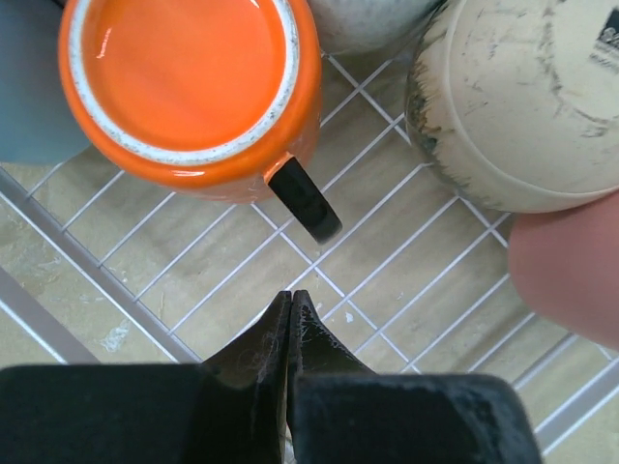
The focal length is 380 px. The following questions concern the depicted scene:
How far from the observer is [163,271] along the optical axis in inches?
9.73

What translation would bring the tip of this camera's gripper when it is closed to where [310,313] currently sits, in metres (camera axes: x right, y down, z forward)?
(0.007, 0.000, -0.031)

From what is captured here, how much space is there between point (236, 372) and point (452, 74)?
11.7 centimetres

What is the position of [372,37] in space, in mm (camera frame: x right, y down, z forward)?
(23, -78, 147)

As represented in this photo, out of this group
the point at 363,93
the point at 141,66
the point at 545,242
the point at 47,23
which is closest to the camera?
the point at 141,66

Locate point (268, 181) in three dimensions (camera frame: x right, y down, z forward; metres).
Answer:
(-0.015, -0.018, 0.126)

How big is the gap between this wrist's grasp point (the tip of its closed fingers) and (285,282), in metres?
0.102

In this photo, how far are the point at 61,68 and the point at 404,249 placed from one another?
202 mm

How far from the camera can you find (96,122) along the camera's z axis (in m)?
0.114

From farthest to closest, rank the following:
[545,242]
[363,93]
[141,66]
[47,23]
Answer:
[363,93] → [545,242] → [47,23] → [141,66]

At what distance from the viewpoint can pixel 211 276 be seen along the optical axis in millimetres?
248

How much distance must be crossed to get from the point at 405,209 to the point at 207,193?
150 millimetres

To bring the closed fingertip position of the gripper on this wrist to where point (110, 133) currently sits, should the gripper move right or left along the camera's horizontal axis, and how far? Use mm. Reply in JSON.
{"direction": "left", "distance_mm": 54}

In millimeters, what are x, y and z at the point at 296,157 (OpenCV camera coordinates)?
(-7, -29, 138)

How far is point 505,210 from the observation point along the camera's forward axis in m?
0.156

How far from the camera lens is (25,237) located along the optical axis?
0.801 feet

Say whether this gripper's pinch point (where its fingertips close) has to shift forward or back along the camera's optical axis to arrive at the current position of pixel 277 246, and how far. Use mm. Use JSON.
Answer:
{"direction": "forward", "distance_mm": 100}

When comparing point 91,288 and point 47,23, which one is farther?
point 91,288

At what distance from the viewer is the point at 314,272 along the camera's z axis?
25.0cm

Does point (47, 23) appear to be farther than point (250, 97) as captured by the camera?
Yes

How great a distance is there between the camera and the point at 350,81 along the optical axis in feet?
0.788

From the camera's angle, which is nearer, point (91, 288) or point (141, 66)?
point (141, 66)

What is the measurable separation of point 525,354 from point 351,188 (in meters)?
0.165

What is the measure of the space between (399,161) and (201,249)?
142 mm

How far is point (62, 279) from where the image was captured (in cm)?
24.6

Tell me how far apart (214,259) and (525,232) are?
0.603 ft

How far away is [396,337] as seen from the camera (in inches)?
9.98
